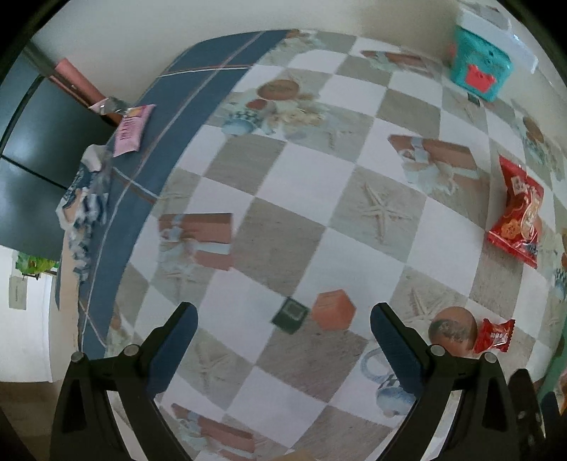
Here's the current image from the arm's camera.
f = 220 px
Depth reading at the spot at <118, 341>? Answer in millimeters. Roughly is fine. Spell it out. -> One hundred ninety millimetres
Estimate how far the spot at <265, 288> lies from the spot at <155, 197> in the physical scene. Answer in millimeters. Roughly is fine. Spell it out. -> One hundred sixty-seven millimetres
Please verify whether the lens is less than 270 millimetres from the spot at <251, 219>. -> Yes
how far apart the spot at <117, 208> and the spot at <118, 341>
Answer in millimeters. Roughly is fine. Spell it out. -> One hundred seventy-five millimetres
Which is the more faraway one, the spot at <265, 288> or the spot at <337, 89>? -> The spot at <337, 89>
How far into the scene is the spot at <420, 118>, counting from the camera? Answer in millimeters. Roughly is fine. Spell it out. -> One hundred sixty millimetres
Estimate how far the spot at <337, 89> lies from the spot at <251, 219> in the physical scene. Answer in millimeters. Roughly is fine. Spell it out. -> One hundred seventy-two millimetres
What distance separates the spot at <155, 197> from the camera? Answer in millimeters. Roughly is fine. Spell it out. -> Two hundred fifteen millimetres
